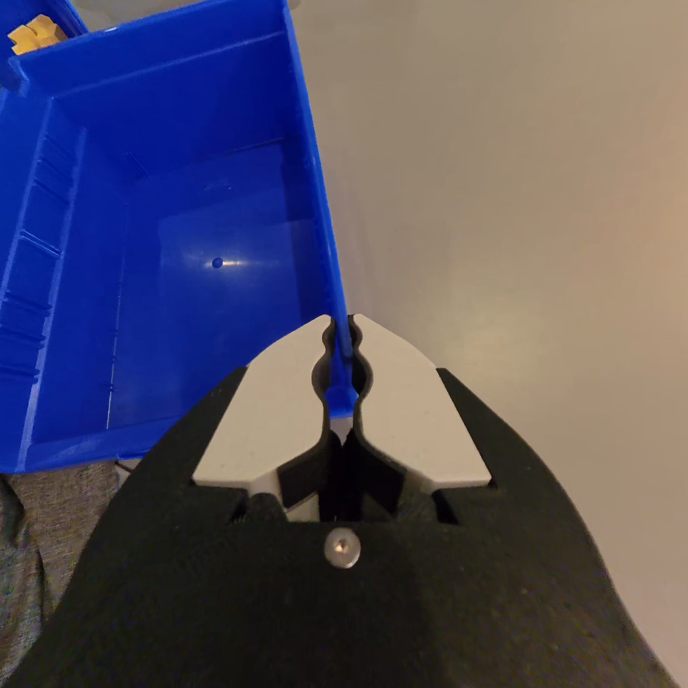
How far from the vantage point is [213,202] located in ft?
0.91

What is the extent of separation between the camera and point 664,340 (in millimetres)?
198

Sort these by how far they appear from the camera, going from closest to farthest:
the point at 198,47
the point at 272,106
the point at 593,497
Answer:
1. the point at 593,497
2. the point at 198,47
3. the point at 272,106

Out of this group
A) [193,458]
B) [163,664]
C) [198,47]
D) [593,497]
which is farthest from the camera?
[198,47]

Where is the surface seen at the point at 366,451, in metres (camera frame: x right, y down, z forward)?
(0.005, 0.025, 0.071)

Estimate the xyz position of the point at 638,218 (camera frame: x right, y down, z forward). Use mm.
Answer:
(220, -94, 226)

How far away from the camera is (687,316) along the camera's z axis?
20.0 cm

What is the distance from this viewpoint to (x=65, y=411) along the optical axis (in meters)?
0.20

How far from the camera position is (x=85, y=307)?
22.8 centimetres

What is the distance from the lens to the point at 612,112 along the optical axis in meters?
0.26

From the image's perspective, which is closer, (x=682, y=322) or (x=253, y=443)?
(x=253, y=443)

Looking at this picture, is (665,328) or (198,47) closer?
(665,328)

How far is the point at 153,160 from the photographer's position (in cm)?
29.3

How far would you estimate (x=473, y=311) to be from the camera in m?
0.22

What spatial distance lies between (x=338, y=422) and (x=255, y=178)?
0.23 m

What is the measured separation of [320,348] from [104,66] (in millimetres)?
302

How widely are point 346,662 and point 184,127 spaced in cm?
36.3

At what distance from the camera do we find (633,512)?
17.3 centimetres

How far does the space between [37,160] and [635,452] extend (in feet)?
1.44

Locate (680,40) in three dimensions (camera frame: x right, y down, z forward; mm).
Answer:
(304, -274, 271)

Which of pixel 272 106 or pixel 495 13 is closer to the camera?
pixel 272 106

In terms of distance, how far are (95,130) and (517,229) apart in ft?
1.20

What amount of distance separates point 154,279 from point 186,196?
3.53 inches
